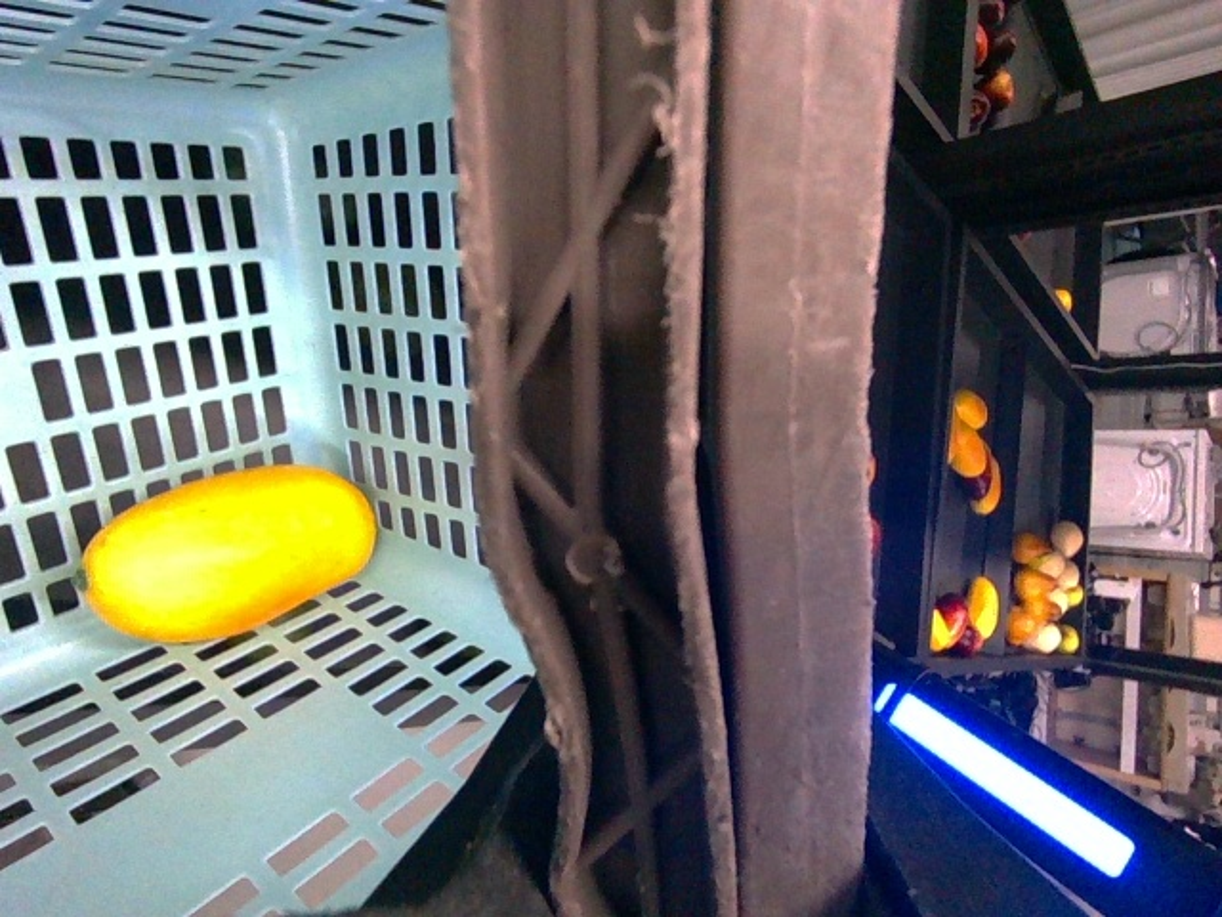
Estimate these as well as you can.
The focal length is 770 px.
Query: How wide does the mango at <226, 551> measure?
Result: About 6.2 cm, judging by the image.
